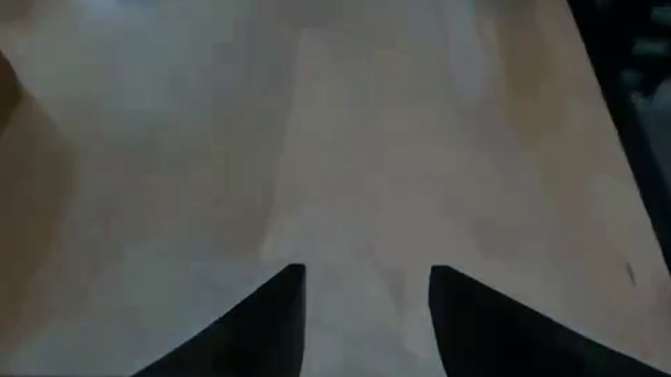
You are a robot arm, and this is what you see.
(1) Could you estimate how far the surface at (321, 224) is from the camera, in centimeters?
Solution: 27.2 centimeters
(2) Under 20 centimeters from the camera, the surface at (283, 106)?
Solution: No
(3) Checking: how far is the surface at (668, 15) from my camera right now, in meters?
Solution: 0.514 meters
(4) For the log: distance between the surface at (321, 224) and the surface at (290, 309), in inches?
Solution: 7.6 inches
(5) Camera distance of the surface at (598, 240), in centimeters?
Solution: 28.0 centimeters
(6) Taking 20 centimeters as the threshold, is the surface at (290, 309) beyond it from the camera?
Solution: No
